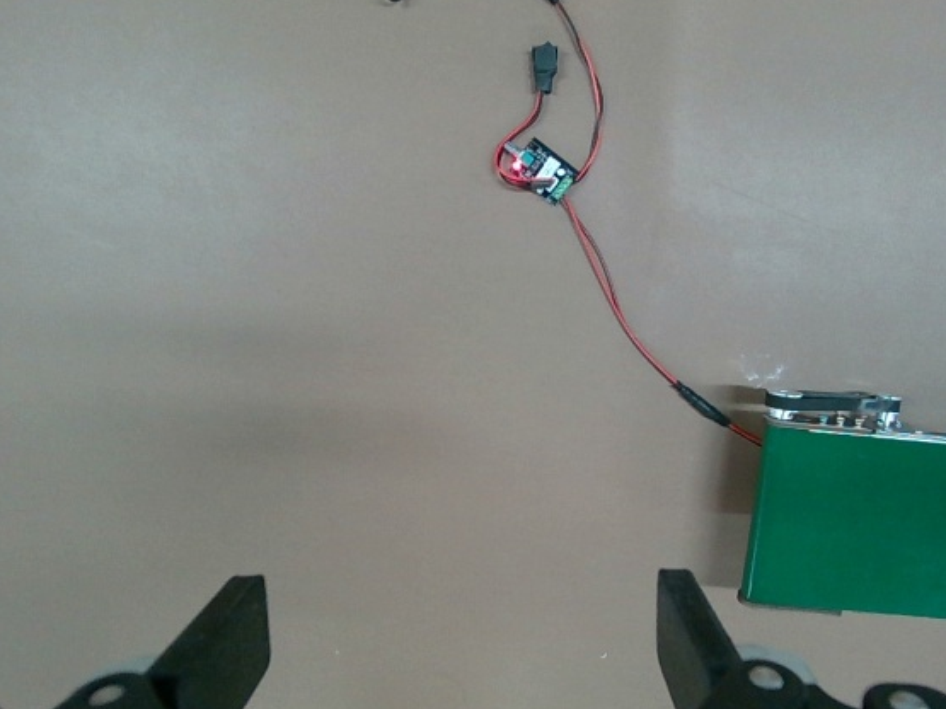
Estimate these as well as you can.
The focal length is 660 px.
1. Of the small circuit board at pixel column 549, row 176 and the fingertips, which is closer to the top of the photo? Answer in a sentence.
The small circuit board at pixel column 549, row 176 is closer to the top edge than the fingertips.
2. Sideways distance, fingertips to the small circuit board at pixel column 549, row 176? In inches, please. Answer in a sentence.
In the left-right direction, the small circuit board at pixel column 549, row 176 is displaced from the claw by 1.7 inches to the right.
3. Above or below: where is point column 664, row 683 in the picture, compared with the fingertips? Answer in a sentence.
In the picture, point column 664, row 683 is below the fingertips.
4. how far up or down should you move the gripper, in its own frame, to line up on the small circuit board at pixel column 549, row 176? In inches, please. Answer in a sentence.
The gripper's vertical error to the small circuit board at pixel column 549, row 176, expressed in its own frame, is 6.4 inches up.
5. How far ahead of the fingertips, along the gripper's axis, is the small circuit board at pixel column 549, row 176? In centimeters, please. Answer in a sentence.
For the fingertips to be even with the small circuit board at pixel column 549, row 176, the arm must advance 40.4 centimeters.
